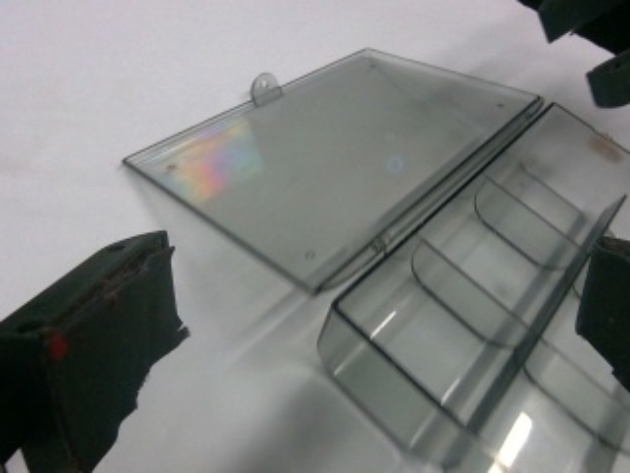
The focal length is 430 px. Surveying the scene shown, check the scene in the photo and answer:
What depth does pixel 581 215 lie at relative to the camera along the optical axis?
0.785ft

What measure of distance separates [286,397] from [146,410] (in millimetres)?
48

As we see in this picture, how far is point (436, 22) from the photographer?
34.4cm

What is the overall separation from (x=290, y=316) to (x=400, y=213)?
0.266ft

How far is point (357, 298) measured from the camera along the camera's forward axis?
0.602 feet

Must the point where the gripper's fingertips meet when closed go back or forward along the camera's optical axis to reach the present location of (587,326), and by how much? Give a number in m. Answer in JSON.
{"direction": "back", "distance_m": 0.027}

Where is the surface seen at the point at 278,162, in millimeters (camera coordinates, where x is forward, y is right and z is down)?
(223, -19, -38)

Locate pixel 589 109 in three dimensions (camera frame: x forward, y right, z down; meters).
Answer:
(0.312, 0.209, -0.097)

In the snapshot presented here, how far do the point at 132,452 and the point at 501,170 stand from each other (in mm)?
230

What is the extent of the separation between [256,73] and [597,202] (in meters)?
0.222

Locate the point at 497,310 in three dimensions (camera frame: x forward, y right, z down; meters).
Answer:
(0.191, 0.084, 0.034)

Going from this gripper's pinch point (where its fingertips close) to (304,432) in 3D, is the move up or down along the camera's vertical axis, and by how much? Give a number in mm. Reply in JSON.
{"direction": "down", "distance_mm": 63}

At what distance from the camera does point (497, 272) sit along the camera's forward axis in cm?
20.4

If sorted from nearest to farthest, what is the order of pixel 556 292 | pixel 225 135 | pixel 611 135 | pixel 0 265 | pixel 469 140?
pixel 0 265 < pixel 556 292 < pixel 225 135 < pixel 469 140 < pixel 611 135

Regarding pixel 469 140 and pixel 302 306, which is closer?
pixel 302 306

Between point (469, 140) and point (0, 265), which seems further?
point (469, 140)

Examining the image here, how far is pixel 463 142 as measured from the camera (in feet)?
0.849

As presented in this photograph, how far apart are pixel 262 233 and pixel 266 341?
52 mm

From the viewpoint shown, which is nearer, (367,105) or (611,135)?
(367,105)

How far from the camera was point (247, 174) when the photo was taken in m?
0.215

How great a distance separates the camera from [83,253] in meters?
0.177

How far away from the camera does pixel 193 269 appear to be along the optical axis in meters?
0.181

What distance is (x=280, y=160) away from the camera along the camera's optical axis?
224mm

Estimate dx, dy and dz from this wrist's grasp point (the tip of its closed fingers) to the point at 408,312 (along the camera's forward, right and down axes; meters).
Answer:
(0.072, 0.025, 0.026)

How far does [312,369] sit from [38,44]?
9.27 inches

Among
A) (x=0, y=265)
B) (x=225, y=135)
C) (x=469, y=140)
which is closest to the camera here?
(x=0, y=265)

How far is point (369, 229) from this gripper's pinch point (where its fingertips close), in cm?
9.7
